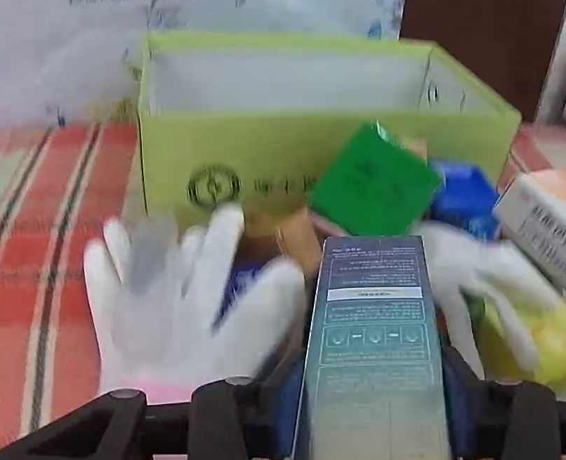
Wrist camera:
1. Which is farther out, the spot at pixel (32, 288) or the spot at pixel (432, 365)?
The spot at pixel (32, 288) is the farther one.
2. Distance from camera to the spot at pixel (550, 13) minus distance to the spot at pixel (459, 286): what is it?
The gap is 22.9 cm.
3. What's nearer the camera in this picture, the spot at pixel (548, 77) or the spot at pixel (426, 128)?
It looks like the spot at pixel (426, 128) is nearer.
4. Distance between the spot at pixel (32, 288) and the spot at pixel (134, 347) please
That's roughly 11.4 cm.
